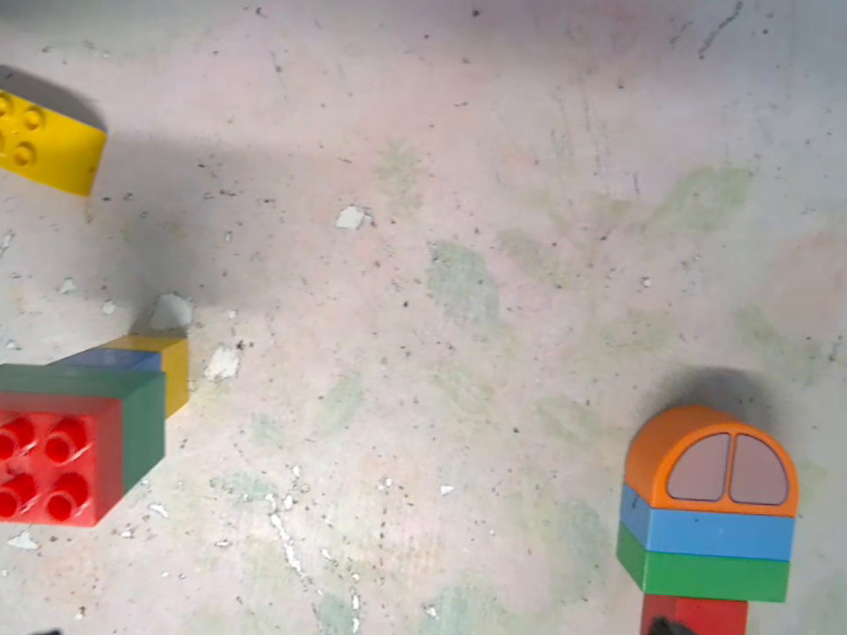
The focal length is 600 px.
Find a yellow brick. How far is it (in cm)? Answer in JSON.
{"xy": [21, 138], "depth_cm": 28.0}
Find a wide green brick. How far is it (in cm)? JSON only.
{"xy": [668, 575], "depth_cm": 27.2}
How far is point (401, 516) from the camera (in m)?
0.309
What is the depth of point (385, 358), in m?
0.301
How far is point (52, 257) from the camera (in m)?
0.306
